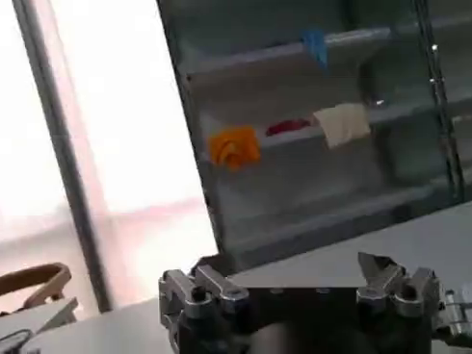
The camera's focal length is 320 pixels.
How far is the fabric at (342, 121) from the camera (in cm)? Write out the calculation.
Real span ≈ 15.2 cm
Edge pixels: (338, 105), (349, 141)
Span in the image = √((349 - 338)² + (141 - 105)²) = 38 px
Distance from the camera = focal length · real span / span in the image = 320 · 15.2 / 38 = 128.0 cm
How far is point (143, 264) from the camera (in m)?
1.731
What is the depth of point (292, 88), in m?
1.658
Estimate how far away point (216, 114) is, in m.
1.596
